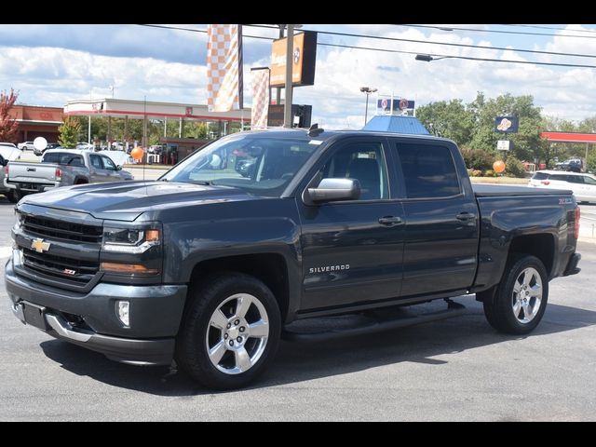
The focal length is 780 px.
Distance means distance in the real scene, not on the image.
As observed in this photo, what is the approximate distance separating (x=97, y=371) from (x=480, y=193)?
13.3 ft

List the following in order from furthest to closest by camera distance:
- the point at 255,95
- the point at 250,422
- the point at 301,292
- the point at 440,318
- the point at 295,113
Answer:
the point at 255,95 → the point at 295,113 → the point at 440,318 → the point at 301,292 → the point at 250,422

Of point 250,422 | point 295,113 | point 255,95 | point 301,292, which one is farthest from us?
point 255,95

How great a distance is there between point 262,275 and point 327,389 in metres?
1.01

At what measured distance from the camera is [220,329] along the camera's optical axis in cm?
571

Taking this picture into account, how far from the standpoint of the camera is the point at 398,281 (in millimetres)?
6824

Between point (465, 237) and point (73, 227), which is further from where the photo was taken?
point (465, 237)

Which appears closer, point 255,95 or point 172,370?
point 172,370

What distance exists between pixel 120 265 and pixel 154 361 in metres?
0.70

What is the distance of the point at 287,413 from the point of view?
17.4ft

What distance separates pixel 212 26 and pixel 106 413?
1731 cm

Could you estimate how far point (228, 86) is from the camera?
70.9 ft

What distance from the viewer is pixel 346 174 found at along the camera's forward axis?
6.70m

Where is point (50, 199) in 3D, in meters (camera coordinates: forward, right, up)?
(5.87, -1.85, 0.18)

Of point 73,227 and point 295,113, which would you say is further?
point 295,113

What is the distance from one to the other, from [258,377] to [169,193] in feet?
5.10

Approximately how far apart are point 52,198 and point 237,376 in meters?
1.92

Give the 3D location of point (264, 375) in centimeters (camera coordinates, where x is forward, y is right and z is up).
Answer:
(620, -26, -120)

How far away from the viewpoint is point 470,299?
10234 mm

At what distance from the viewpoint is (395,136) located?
714 cm

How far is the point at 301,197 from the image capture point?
20.2 ft

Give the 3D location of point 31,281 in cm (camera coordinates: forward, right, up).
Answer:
(584, -199, -43)

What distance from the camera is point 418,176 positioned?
23.6 feet
